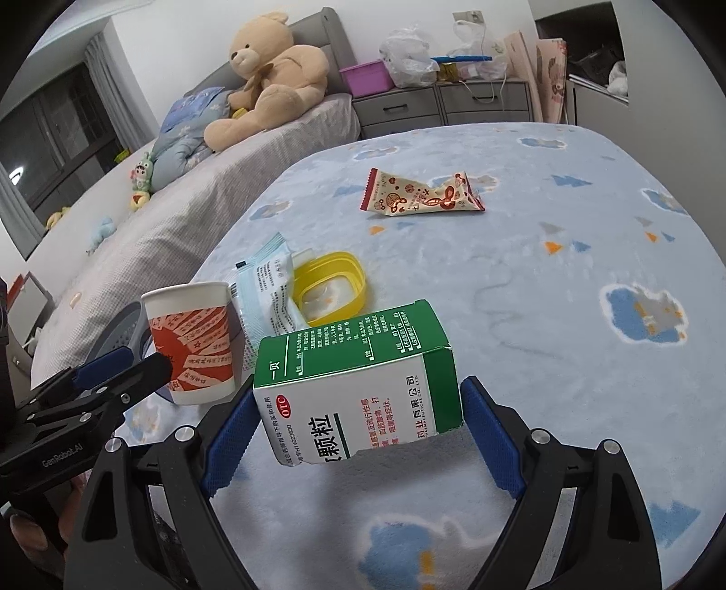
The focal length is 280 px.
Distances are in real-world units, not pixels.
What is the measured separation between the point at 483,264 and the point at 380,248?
0.10 m

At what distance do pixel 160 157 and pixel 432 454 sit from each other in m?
1.99

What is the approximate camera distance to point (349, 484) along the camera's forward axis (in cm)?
13.0

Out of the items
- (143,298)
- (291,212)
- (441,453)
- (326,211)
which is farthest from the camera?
(291,212)

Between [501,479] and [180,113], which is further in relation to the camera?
[180,113]

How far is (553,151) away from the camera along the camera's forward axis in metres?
0.30

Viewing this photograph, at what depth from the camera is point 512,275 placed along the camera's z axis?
18.8 cm

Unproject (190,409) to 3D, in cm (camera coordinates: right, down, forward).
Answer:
(-15.1, 9.2, 19.6)

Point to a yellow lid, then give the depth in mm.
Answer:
[331, 286], 242 mm

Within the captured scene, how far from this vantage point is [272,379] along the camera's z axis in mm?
101

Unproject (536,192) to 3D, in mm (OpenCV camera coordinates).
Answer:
(191, -124, 247)

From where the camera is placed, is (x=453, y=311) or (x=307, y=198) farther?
(x=307, y=198)

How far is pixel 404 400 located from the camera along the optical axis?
0.325ft

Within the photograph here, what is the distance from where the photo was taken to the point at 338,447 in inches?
3.92

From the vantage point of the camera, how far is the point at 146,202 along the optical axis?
1.21m

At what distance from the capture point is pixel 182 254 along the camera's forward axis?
546mm

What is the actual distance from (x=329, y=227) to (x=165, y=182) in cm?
166.2

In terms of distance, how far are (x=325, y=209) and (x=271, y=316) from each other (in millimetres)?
216

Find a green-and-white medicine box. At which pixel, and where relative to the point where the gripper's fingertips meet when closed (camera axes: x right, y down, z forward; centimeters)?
[359, 386], offset (-0.3, -0.7, -3.1)
